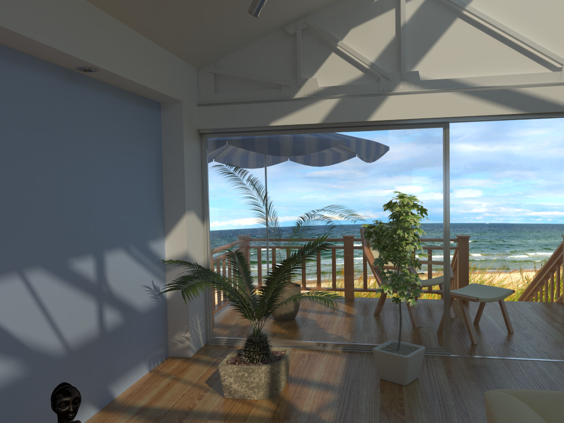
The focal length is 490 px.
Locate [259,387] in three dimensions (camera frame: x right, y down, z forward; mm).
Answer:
(-153, 1205, 3343)

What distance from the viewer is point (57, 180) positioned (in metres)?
2.85

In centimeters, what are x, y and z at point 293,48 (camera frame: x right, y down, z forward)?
(10, -144, 431)

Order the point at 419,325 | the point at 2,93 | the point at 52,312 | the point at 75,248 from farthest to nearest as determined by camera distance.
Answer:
the point at 419,325
the point at 75,248
the point at 52,312
the point at 2,93

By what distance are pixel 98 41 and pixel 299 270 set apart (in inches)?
98.3

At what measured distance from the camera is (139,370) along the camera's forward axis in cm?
377

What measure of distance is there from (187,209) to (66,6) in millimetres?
1945

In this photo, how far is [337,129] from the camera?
14.0 ft

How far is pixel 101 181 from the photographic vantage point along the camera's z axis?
10.8 feet

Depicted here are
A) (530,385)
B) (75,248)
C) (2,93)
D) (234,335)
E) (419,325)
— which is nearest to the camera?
(2,93)

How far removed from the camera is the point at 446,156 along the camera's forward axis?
410cm

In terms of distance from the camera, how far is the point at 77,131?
3.05 metres

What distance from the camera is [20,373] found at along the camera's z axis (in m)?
2.55

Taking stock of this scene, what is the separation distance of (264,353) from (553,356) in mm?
2480

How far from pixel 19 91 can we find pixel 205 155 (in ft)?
6.89

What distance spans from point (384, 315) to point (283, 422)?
1592 millimetres

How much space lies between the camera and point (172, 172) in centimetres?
418

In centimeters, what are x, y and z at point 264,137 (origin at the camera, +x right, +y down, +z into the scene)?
(-16, -67, 443)

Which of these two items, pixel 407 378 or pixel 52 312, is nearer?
pixel 52 312

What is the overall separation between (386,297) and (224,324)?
5.02 ft

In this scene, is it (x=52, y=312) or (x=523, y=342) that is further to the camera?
(x=523, y=342)

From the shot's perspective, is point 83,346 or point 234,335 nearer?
point 83,346

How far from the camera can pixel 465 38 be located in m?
4.02
